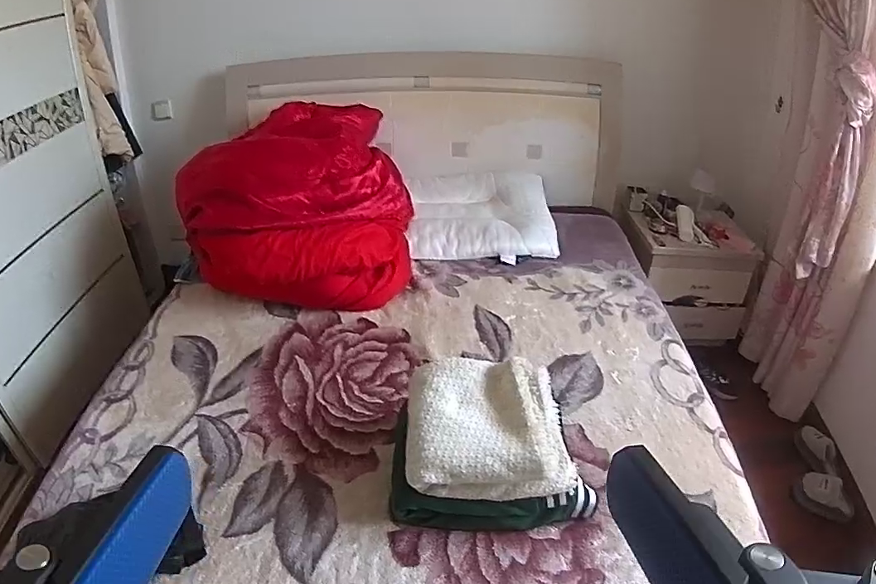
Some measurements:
The fluffy white garment at (481,423): how wide (inches)?
10.2

From where this photo was taken, how far away is the fluffy white garment at (481,423) (inches)?
32.4

